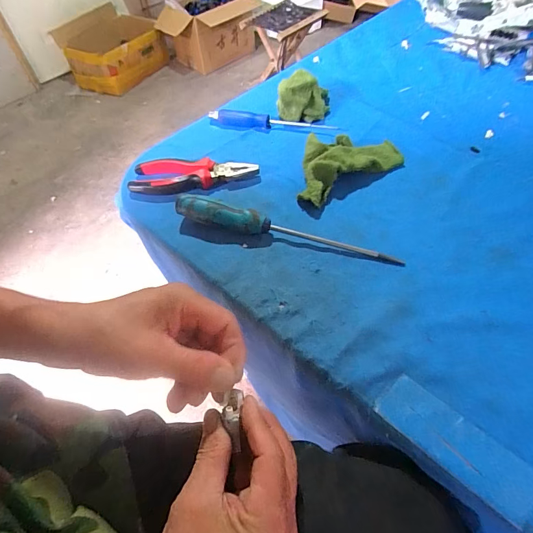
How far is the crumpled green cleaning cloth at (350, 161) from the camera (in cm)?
45.7
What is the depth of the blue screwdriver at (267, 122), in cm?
53.1
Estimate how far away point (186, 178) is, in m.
0.450
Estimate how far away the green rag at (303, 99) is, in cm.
53.3
